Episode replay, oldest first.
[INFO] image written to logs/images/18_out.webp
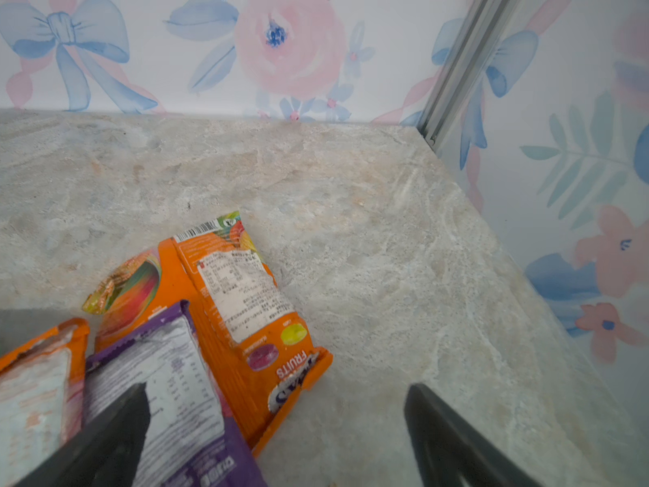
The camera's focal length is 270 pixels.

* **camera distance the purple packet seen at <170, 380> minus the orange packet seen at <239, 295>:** -52 mm
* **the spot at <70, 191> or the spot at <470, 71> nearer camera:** the spot at <70, 191>
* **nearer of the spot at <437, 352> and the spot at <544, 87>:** the spot at <437, 352>
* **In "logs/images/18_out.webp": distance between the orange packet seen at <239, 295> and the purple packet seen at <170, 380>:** 61 mm
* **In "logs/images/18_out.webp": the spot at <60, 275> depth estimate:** 180 mm
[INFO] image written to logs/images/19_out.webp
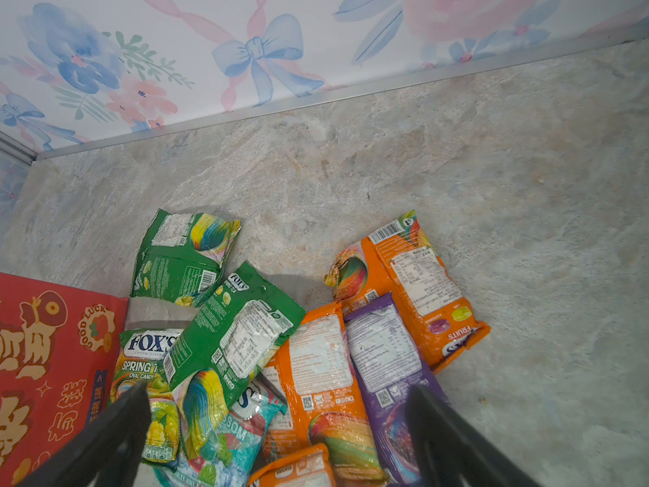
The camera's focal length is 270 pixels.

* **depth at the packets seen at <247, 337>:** 279 mm
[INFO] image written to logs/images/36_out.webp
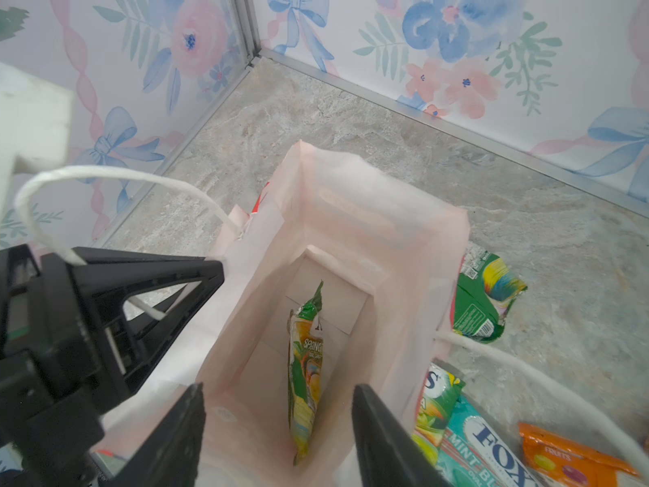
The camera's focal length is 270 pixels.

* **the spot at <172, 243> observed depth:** 444 mm
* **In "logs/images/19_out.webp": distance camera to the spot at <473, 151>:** 365 mm
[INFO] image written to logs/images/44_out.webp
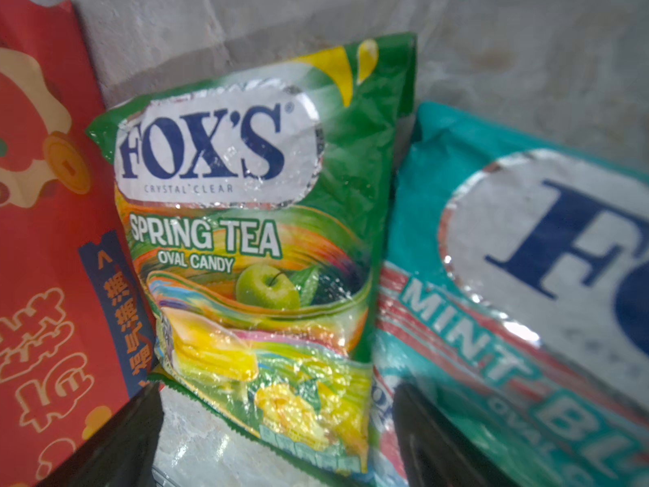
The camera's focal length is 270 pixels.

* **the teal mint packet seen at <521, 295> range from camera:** 67 mm
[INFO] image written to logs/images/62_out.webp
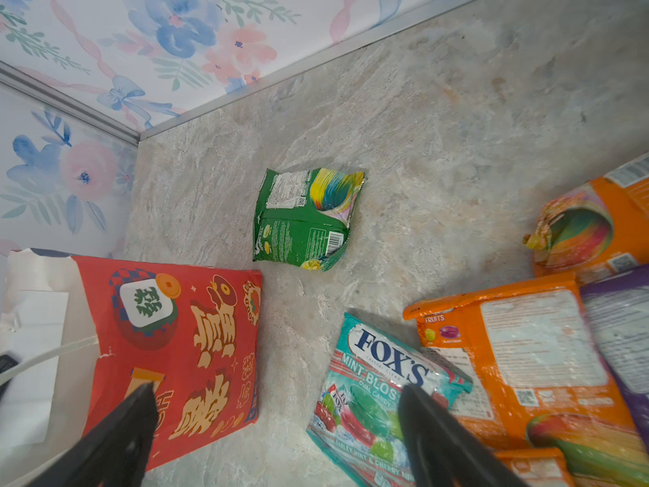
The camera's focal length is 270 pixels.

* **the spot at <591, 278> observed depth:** 251 mm
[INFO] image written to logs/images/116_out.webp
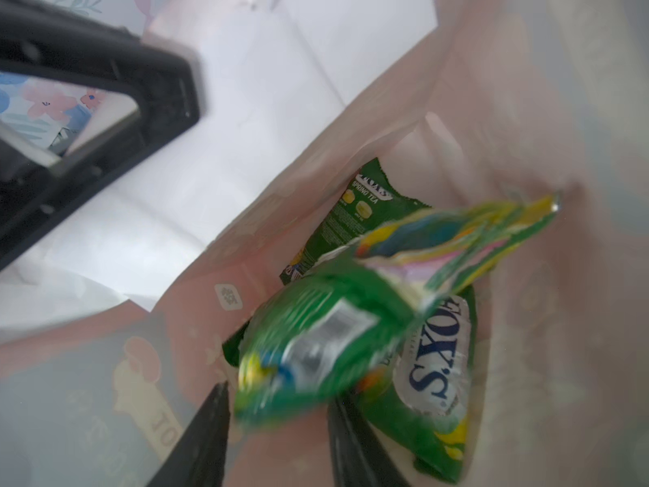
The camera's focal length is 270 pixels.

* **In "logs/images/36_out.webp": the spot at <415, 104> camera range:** 551 mm
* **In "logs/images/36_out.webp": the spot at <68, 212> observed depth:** 416 mm
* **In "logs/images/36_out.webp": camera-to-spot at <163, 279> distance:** 132 mm
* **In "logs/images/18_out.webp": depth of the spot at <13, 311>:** 157 mm
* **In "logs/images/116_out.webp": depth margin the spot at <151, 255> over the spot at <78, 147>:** 24 mm
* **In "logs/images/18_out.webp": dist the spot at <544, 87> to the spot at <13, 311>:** 534 mm
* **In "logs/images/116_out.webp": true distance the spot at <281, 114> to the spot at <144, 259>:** 63 mm
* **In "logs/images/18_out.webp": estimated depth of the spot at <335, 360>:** 194 mm
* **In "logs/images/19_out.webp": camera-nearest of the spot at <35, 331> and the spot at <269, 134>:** the spot at <35, 331>
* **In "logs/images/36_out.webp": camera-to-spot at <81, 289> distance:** 97 mm
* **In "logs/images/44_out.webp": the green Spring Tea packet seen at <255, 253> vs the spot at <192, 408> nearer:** the green Spring Tea packet seen at <255, 253>
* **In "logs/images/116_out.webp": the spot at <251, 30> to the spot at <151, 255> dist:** 70 mm
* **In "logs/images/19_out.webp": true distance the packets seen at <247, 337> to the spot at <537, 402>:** 271 mm
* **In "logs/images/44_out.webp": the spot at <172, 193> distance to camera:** 92 mm
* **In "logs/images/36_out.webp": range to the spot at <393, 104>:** 555 mm
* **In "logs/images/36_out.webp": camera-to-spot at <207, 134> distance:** 522 mm
